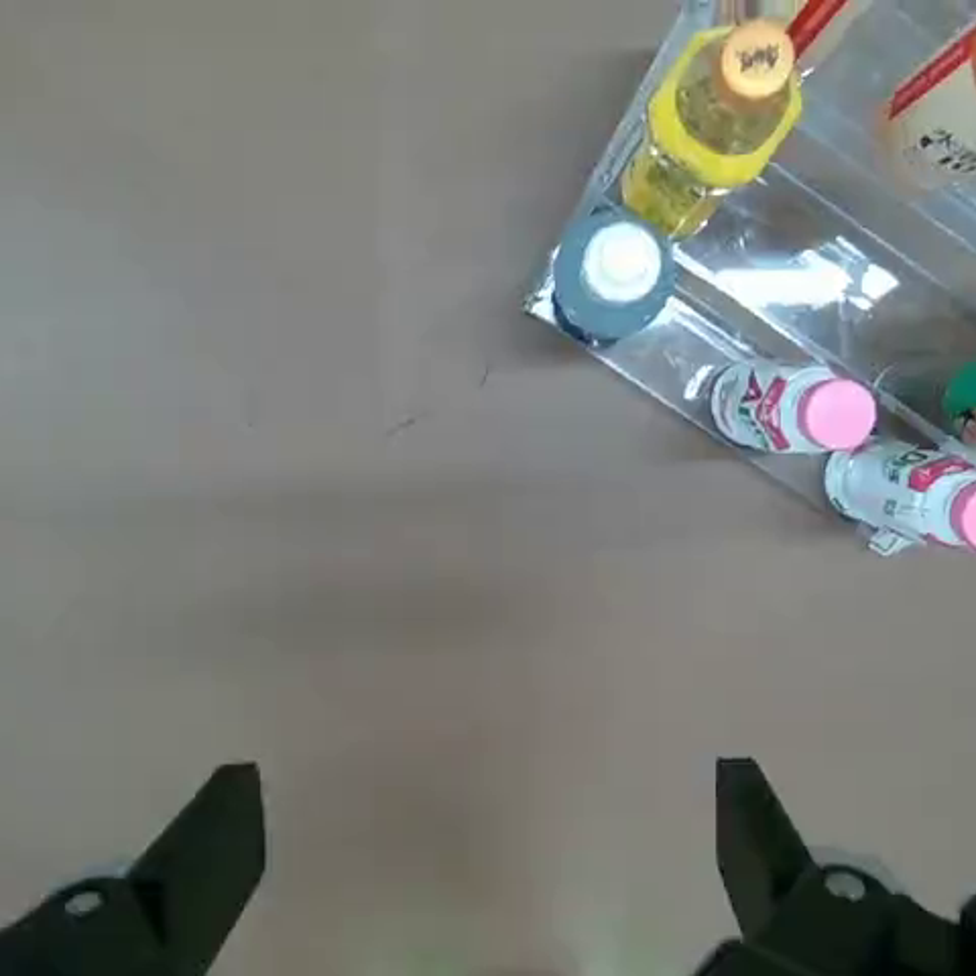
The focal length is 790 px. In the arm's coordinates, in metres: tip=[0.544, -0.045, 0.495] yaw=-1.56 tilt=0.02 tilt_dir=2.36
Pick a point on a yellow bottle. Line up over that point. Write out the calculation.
Yellow bottle: pixel (724, 106)
Going straight down, the gripper lands at: (541, 479)
Gap right in the picture ≈ 0.083 m
Gap up in the picture ≈ 0.188 m
Picture right, in the arm's axes = (cos(yaw), sin(yaw)) = (cos(-1.56), sin(-1.56)) = (0.011, -1.000)
Picture up, in the arm's axes = (-sin(yaw), cos(yaw)) = (1.000, 0.011)
Move = gap right · picture right + gap up · picture up = 0.083 · (0.011, -1.000) + 0.188 · (1.000, 0.011) = (0.189, -0.081) m
New position = tip + move = (0.544, -0.045) + (0.189, -0.081) = (0.733, -0.126) m
Length of the move = √(0.189² + (-0.081)²) = 0.206 m
Lined up to begin with (within 0.02 m)? 0.206 ≥ 0.02, so no
